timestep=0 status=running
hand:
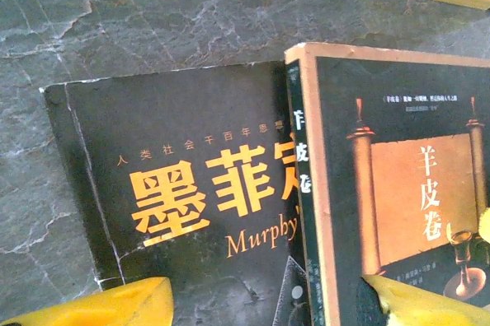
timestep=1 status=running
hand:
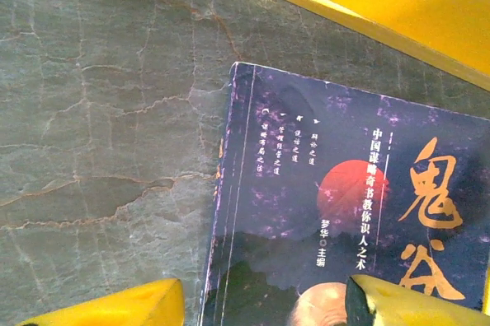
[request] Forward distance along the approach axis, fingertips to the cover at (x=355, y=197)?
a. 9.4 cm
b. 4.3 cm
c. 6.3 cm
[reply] c
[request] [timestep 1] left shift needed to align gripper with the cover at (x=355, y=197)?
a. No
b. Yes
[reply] a
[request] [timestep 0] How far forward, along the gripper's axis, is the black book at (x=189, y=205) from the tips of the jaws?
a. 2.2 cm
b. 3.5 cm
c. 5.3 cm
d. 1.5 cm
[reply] b
